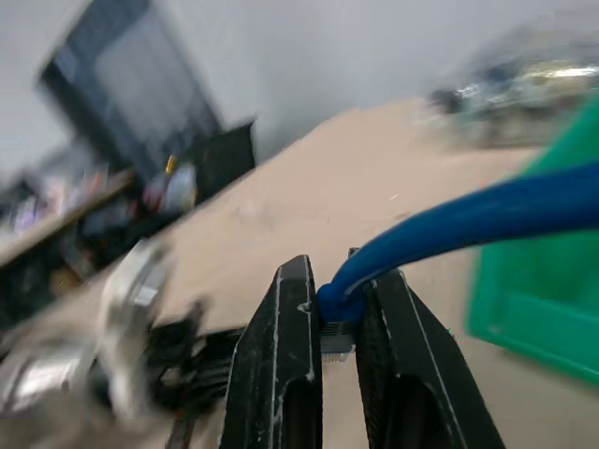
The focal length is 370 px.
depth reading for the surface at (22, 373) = 8.8 inches.
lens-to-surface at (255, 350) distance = 2.5 inches.
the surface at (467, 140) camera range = 16.1 inches.
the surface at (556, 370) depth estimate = 6.4 inches.
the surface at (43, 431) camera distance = 9.0 inches.
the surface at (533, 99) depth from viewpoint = 13.5 inches.
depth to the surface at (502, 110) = 14.6 inches.
